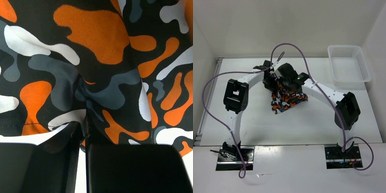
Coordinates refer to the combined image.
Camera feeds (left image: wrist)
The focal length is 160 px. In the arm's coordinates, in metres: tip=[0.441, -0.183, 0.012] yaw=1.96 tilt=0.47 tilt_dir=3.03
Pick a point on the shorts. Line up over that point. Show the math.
Shorts: pixel (93, 80)
Going straight down, the gripper lands at: (81, 113)
Offset right in the image: about 0.008 m
Offset up in the image: about 0.038 m
Image right, in the arm's axes = (cos(yaw), sin(yaw)) = (cos(1.96), sin(1.96)) = (-0.379, 0.925)
Image up, in the arm's axes = (-sin(yaw), cos(yaw)) = (-0.925, -0.379)
Move = offset right * image right + offset up * image up = 0.008 * (-0.379, 0.925) + 0.038 * (-0.925, -0.379) = (-0.038, -0.007) m
Target = tip + move = (0.441, -0.183) + (-0.038, -0.007) = (0.403, -0.190) m
Distance to move = sqrt((-0.038)^2 + (-0.007)^2) = 0.039 m
Lined up before moving (within 0.02 m)? 0.039 >= 0.02, so no
